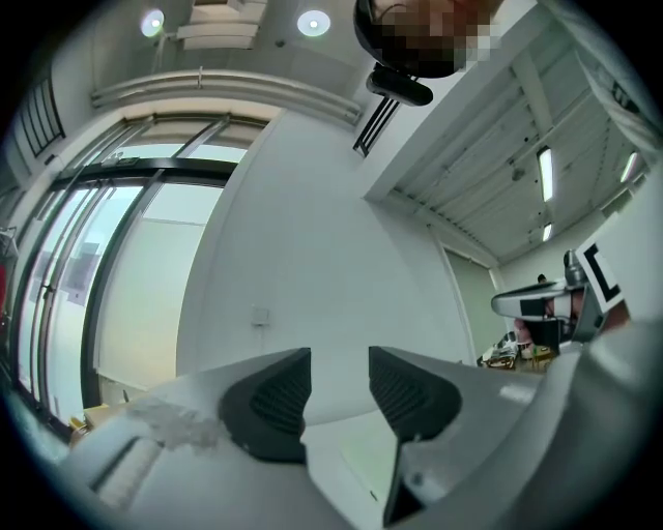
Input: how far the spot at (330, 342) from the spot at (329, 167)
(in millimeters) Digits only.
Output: 1669
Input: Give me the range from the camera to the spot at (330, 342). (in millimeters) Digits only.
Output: 771
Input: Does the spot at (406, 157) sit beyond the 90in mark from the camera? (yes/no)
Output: No
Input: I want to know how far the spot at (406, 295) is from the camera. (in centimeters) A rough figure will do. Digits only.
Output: 116
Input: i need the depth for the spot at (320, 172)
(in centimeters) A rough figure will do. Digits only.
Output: 139
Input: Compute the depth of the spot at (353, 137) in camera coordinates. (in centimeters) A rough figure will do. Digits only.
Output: 242
